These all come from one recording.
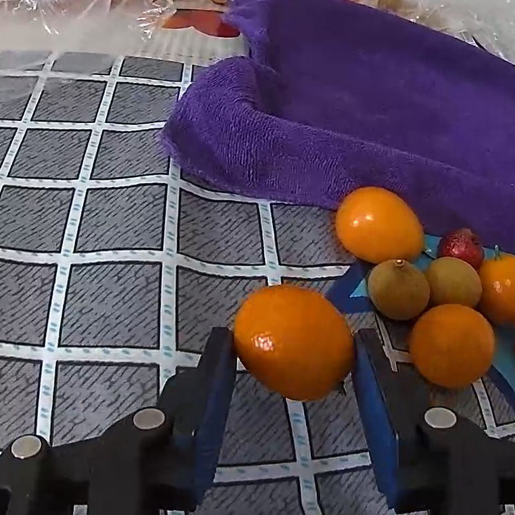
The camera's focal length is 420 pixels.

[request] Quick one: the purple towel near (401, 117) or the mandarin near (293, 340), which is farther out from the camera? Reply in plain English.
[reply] Seen from the camera, of the mandarin near (293, 340) and the purple towel near (401, 117) the further one is the purple towel.
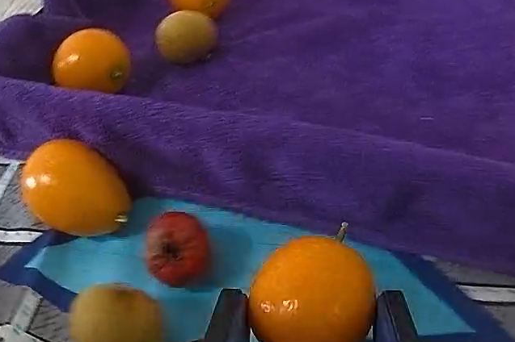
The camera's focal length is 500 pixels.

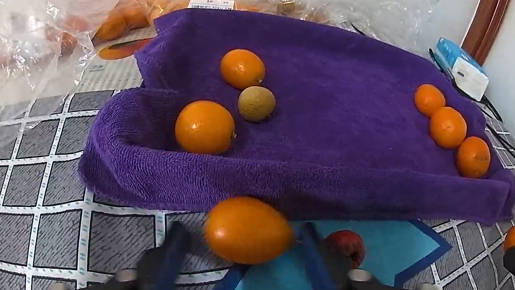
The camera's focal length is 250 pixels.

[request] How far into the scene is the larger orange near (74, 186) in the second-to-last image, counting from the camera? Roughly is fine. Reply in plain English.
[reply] Relative to the camera, the larger orange near (74, 186) in the second-to-last image sits at a depth of 0.15 metres.
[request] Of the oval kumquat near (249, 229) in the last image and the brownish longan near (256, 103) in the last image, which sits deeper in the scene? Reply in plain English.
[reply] In terms of distance to the camera, between the oval kumquat near (249, 229) in the last image and the brownish longan near (256, 103) in the last image the larger belongs to the brownish longan.
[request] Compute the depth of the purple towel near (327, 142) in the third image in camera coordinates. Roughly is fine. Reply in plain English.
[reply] From where the picture was taken, the purple towel near (327, 142) in the third image is about 0.17 metres away.
